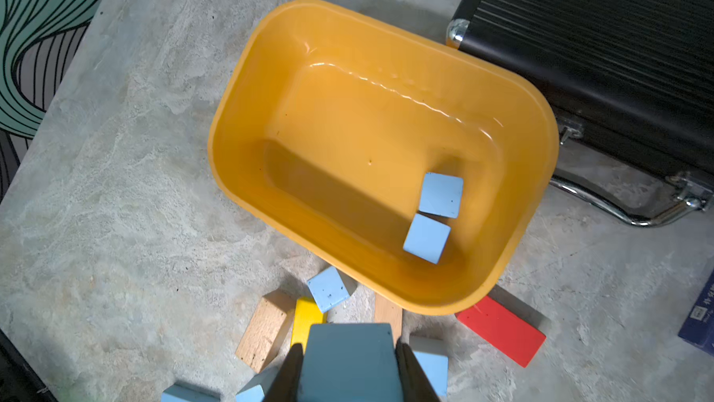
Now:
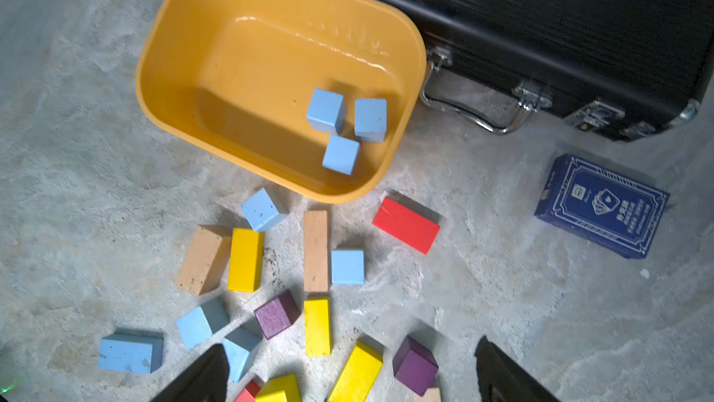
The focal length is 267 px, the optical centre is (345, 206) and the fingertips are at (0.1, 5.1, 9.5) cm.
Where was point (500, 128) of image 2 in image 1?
[639, 218]
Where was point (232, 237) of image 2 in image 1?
[295, 311]
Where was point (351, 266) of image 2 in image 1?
[436, 373]
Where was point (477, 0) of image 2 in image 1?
[643, 70]
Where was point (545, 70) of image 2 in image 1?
out of view
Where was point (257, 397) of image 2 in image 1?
out of view
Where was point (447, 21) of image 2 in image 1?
[593, 95]
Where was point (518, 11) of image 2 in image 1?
[702, 86]
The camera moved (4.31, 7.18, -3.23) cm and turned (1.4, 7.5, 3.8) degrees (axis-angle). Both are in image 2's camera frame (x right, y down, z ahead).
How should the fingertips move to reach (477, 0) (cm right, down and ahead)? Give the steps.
In image 1: (643, 70)
Lens distortion: small
Corrected for the turn = (643, 70) rotated by (-1.4, -7.5, -3.8) degrees = (564, 78)
Disparity in x = 564 − 477 = 87 px
Pixels from centre = 564 − 345 = 219 px
Depth = (focal length × move right − pixels from centre × move ahead) ÷ disparity = (267 × 4.31 − 219 × (-3.23)) ÷ 87 = (1150.77 − (-707.37)) ÷ 87 = 1858.14 ÷ 87 = 21.4 cm
Right of the camera ≈ 10.5 cm
Down from the camera ≈ -15.4 cm
Offset = (right, down, depth) − fingertips = (10.5, -15.4, 21.4) − (0.1, 5.1, 9.5) = (10.4, -20.5, 11.9) cm
Between the fingers? no
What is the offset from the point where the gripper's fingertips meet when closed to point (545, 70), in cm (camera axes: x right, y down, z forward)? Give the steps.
In image 1: out of view, so can't triangulate
Estimated depth ≈ 21.4 cm
Right of the camera ≈ 16.0 cm
Down from the camera ≈ -10.2 cm
Offset = (right, down, depth) − fingertips = (16.0, -10.2, 21.4) − (0.1, 5.1, 9.5) = (15.9, -15.3, 11.9) cm
Between the fingers? no
